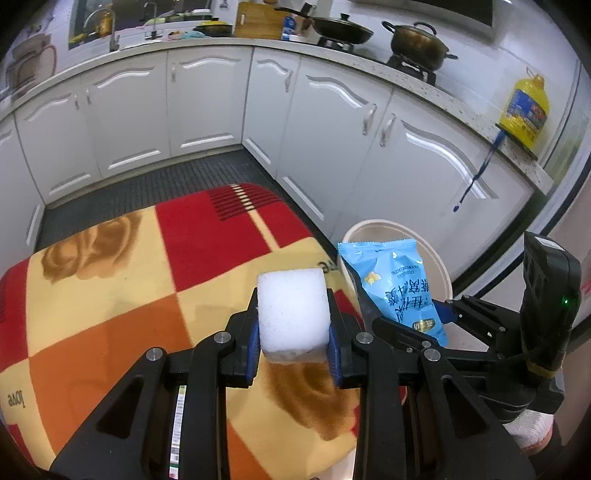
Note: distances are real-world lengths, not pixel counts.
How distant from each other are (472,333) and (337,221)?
74.8 centimetres

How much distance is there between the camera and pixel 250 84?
1.042 m

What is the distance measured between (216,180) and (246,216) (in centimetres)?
97.1

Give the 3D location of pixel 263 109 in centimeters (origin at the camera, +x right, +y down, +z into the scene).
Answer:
(-14.8, -67.9, 102.4)

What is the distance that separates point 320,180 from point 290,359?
0.841m

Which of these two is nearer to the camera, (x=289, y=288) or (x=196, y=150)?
(x=289, y=288)

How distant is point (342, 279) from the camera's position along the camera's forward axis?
27.9cm

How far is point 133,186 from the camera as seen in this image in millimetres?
1026

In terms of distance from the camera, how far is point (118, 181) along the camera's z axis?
1025mm

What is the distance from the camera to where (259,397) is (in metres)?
0.172

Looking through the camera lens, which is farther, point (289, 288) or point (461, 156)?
point (461, 156)

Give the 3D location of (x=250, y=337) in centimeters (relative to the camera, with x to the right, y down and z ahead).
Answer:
(-1.6, 3.6, 7.9)

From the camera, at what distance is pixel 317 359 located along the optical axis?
0.095 meters

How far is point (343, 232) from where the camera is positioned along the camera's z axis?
2.806 ft

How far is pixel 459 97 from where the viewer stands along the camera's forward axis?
2.143 feet

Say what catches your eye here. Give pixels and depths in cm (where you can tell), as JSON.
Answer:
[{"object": "carton", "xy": [176, 424]}, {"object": "yellow oil bottle", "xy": [524, 110]}, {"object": "white foam block", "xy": [292, 314], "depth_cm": 9.1}, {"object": "black pan", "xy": [341, 29]}, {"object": "brown pot", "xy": [419, 40]}]

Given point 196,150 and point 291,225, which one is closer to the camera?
point 291,225

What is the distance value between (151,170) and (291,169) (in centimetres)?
84.6
